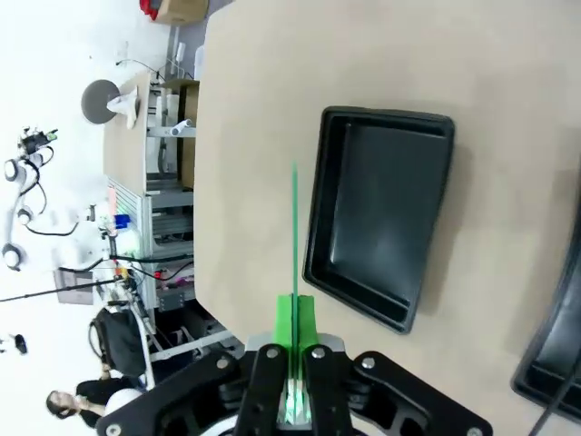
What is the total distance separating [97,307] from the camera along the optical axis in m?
2.439

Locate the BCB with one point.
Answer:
(295, 228)

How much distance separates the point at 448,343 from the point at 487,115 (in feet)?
0.671

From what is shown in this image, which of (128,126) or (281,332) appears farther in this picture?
(128,126)

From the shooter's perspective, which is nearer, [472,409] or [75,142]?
[472,409]

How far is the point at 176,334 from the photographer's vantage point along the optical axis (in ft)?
8.178

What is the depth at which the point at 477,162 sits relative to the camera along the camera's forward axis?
232mm

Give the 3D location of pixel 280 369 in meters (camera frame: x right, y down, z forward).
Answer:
(-0.003, 0.050, 0.106)

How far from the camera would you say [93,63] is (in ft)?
7.545

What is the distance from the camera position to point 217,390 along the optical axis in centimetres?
10.2

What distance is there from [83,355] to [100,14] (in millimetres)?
3169

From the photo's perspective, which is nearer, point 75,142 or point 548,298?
point 548,298

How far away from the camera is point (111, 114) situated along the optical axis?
1.564 m

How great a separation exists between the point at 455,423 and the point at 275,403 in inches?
2.19

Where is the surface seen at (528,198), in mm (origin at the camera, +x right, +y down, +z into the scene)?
(184, -22, 203)

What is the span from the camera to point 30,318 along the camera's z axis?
6.831ft

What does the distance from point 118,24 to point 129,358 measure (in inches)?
110.24

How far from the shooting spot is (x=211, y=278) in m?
0.606
